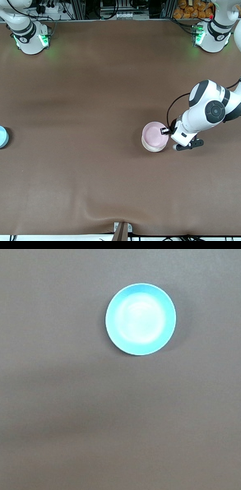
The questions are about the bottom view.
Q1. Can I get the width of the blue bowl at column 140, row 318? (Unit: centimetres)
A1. 12.5 cm

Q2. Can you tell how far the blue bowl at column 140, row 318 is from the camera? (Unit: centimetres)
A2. 57.5 cm

